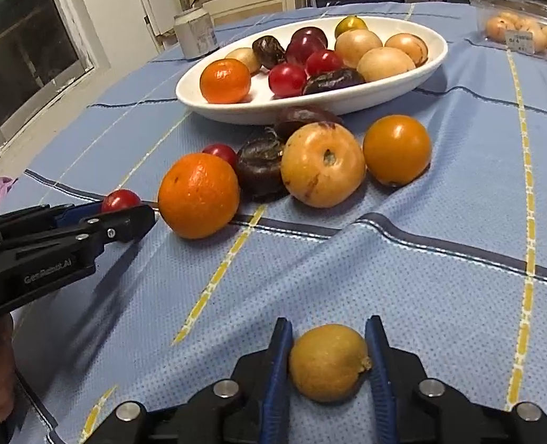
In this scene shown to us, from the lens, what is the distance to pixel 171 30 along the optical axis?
4.601ft

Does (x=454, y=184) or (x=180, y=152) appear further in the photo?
(x=180, y=152)

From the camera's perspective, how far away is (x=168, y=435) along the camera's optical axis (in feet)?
0.208

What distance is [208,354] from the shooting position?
0.422 ft

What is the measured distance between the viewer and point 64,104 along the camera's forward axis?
1.137m

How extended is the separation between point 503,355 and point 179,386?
5.28 inches

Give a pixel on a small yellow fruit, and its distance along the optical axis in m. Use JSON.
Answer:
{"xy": [329, 362], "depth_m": 0.098}

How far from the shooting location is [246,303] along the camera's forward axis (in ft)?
0.455

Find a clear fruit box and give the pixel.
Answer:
[538, 30]

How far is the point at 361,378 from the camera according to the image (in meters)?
0.110

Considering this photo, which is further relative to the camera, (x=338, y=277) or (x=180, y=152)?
(x=180, y=152)

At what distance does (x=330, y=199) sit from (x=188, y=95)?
18.6 centimetres

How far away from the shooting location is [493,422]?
5.5 centimetres

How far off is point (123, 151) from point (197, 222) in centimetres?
21.6

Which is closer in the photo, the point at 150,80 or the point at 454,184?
the point at 454,184

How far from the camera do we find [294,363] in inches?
4.15

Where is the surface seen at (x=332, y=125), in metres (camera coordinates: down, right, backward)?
(-0.050, 0.029, -0.160)

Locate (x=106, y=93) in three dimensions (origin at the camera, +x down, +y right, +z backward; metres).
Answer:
(-0.244, -0.323, -0.524)

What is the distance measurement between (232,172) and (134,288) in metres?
0.089
